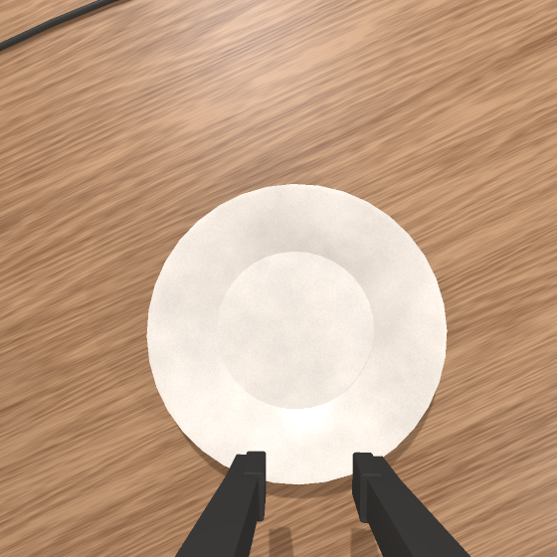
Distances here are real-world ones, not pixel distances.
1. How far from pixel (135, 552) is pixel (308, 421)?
5.0 inches
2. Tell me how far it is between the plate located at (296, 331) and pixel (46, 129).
7.4 inches
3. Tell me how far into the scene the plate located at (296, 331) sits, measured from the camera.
8.6 inches
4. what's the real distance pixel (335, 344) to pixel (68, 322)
6.1 inches
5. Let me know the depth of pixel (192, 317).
8.3 inches
